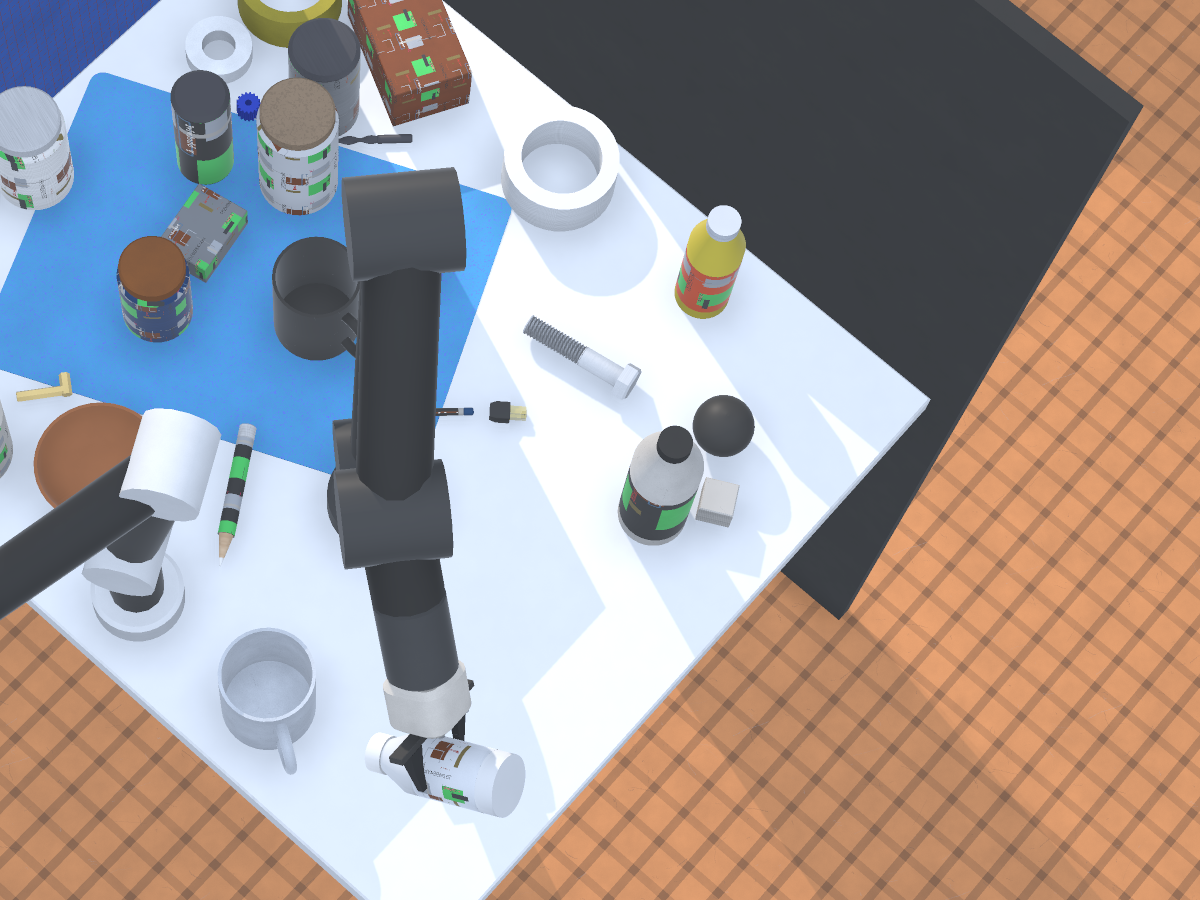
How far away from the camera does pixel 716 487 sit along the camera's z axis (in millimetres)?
2534

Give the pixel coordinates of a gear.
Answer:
(248,106)

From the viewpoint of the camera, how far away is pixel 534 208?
102.76 inches

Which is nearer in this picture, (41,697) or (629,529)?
(629,529)

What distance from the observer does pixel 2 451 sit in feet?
8.080

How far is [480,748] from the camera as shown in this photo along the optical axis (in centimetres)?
207.9

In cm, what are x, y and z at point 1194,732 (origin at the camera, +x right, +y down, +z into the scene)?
(74.6, 35.5, 352.0)

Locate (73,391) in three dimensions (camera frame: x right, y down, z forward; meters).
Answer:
(-0.477, -0.053, 2.542)

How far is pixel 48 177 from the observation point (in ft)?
8.345

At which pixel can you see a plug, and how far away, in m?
(506, 412), 2.560 m

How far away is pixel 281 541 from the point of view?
2511 millimetres

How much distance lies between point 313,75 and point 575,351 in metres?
0.346

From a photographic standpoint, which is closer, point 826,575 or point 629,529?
point 629,529

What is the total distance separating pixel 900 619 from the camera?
3.537 metres

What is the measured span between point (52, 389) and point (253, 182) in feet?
0.912

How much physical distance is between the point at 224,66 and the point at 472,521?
19.83 inches

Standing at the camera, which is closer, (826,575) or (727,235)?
(727,235)

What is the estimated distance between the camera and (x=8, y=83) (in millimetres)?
3036

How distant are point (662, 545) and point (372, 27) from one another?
56.0 centimetres
